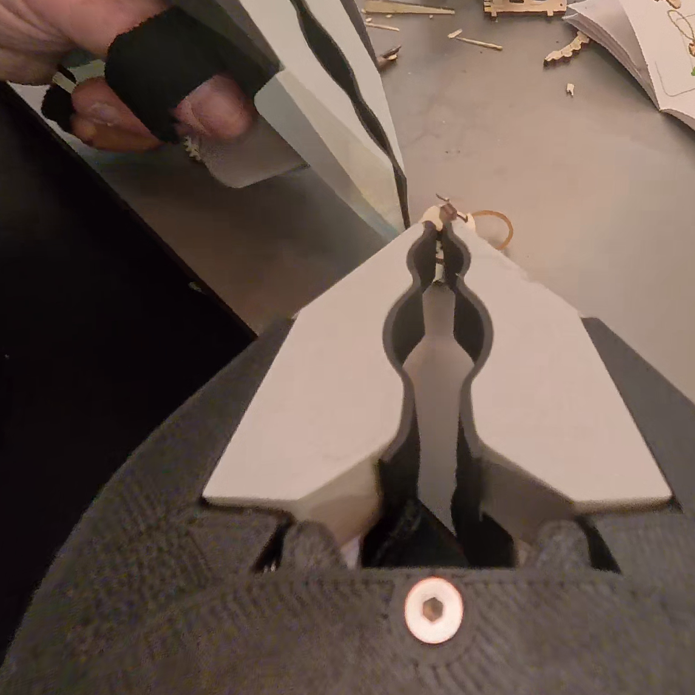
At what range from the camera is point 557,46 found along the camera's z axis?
0.23 meters

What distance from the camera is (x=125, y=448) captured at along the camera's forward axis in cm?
19.8

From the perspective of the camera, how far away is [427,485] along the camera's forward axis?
153 millimetres

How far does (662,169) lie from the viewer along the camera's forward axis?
0.19 metres

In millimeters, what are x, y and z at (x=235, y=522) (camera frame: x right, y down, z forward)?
(-12, 21, 69)

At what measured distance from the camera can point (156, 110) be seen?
15.3 centimetres

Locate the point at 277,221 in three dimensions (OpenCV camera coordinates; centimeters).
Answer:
(-2.6, -5.5, 20.6)

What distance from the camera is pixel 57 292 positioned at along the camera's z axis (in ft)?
0.72

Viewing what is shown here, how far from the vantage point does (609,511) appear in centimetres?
6.2

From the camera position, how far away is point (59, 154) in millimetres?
251

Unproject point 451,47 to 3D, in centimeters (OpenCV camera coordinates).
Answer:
(5.9, -16.7, 24.1)

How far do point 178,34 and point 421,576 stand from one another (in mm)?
150

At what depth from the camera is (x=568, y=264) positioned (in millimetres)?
175
